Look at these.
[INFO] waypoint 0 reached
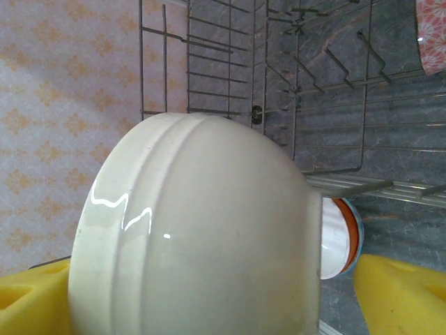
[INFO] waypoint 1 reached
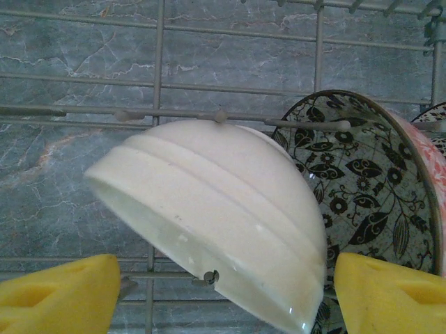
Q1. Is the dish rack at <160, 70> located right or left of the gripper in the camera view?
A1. Left

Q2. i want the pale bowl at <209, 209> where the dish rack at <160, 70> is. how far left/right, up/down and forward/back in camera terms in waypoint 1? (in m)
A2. 0.040 m to the left; 0.079 m up; 0.101 m forward

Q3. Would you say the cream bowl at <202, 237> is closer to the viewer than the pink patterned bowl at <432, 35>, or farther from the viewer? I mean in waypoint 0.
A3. Closer

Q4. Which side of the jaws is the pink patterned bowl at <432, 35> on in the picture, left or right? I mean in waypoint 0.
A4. Right

